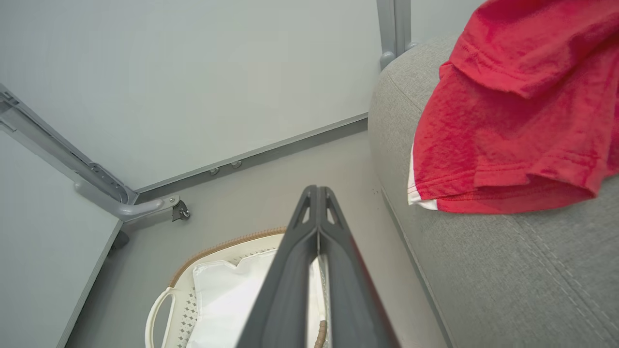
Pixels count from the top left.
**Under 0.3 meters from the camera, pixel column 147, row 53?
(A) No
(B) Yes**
(A)

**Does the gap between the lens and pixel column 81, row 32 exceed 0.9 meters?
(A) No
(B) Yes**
(A)

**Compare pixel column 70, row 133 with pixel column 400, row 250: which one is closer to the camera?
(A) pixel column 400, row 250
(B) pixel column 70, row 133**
(A)

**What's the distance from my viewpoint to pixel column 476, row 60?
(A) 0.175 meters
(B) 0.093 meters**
(A)

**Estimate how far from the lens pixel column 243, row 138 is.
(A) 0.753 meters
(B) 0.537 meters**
(A)

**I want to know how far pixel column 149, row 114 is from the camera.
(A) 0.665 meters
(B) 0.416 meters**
(A)

